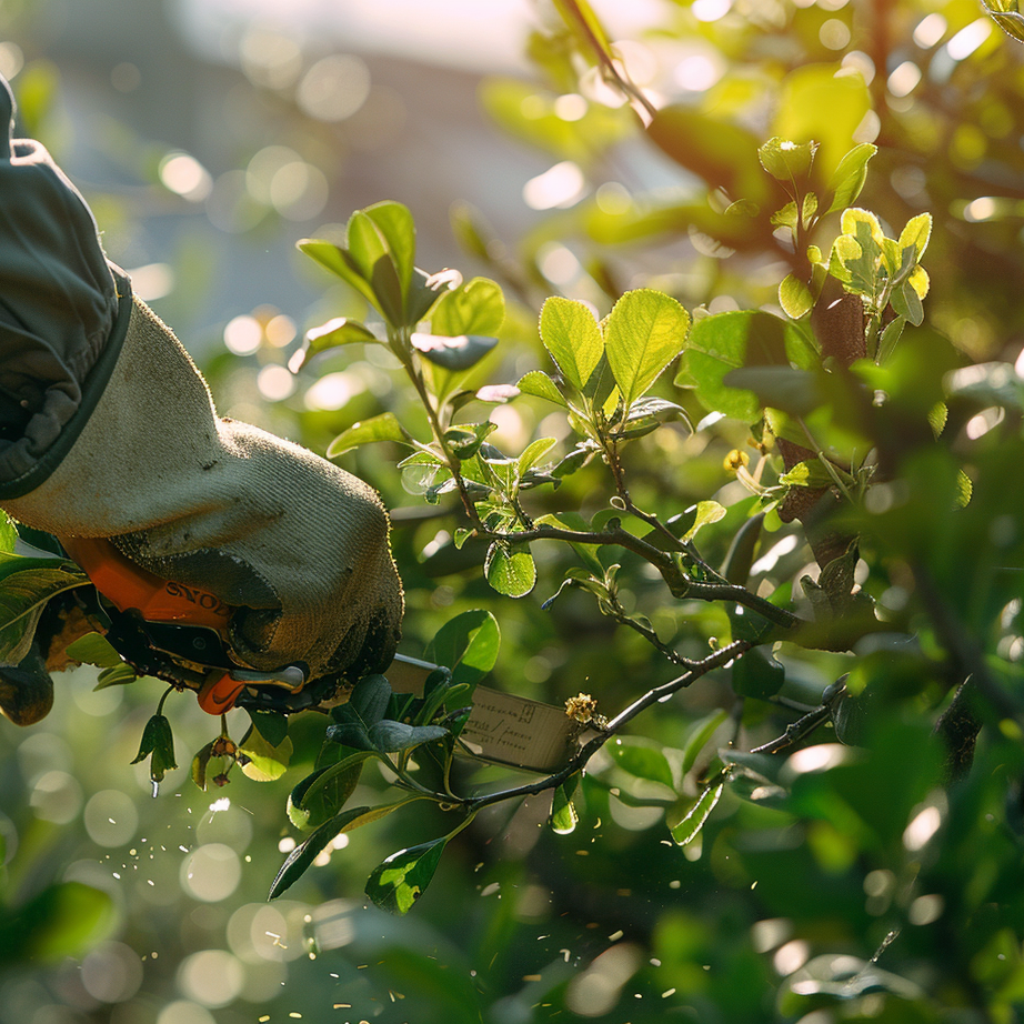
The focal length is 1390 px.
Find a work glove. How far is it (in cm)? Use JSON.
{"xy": [229, 515], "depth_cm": 50.1}
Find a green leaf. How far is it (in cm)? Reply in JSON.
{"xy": [736, 352], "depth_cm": 44.1}
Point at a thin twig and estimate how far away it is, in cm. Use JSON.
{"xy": [615, 725], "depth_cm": 49.2}
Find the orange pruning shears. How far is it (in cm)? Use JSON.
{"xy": [220, 681], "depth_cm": 51.1}
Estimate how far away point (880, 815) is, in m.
0.317
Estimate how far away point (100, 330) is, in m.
0.488
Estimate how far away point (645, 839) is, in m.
0.613
